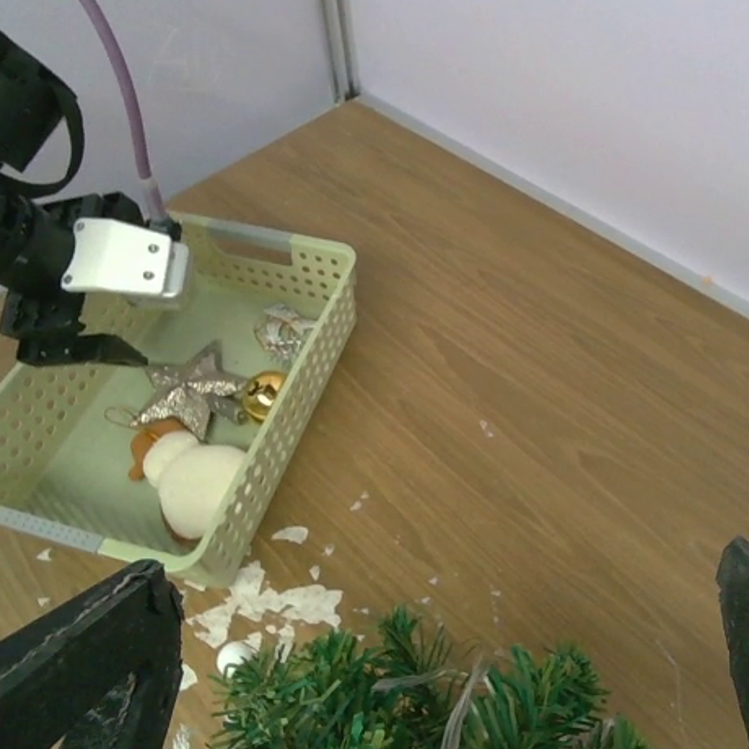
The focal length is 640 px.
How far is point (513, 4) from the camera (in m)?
0.614
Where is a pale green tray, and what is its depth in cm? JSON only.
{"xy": [39, 463], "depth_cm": 50.8}
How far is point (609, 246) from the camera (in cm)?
66.1
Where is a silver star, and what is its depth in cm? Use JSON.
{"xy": [194, 389], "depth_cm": 55.2}
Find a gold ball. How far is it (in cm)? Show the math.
Position in the image: (256, 394)
Endpoints: (249, 415), (270, 371)
Span in the image = sqrt((270 - 249)**2 + (415 - 371)**2) = 49 px
True span ~ 4.0 cm
Depth = focal length * true span / span in the image = 640 * 4.0 / 49 = 52.2 cm
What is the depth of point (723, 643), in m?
0.430
